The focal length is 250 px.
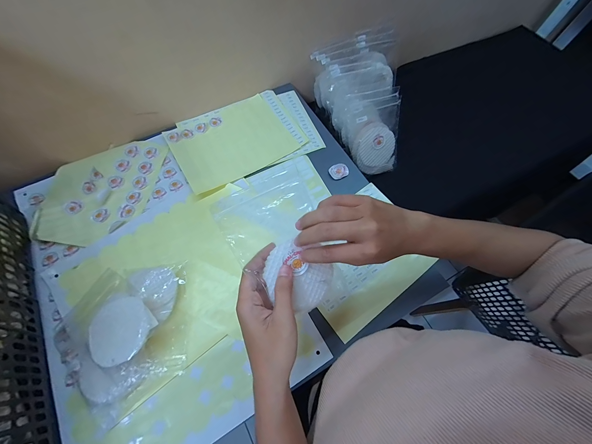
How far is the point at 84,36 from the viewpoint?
0.358 m

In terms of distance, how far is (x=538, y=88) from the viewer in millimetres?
909

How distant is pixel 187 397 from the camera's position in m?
0.315

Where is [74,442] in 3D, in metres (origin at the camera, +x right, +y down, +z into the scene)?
(-0.260, 0.259, 0.295)

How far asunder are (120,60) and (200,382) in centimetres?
49.5

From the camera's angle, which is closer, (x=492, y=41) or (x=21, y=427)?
(x=21, y=427)

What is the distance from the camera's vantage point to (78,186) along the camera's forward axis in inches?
16.95

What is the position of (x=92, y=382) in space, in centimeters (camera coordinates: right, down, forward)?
(-24.3, 19.1, 30.0)

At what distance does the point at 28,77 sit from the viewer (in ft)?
1.143

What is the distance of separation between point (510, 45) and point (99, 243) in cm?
126.5

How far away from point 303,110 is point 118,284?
44.0 centimetres

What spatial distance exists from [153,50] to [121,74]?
0.232 ft

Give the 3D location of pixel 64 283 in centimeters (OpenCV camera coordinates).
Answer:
(-33.9, 9.0, 36.8)

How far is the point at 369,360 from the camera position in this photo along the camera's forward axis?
287mm

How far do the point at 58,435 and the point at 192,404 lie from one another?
155 millimetres

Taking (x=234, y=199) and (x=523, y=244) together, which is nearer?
(x=523, y=244)

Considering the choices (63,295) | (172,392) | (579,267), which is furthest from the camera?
(63,295)

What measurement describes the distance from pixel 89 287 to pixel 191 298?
14.7 cm

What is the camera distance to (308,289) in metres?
0.260

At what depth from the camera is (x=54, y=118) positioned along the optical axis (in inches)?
15.73

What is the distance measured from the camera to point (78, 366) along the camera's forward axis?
319mm

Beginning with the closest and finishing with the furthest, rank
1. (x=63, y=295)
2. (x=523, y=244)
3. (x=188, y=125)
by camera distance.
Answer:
(x=523, y=244) < (x=63, y=295) < (x=188, y=125)

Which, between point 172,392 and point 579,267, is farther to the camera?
point 172,392
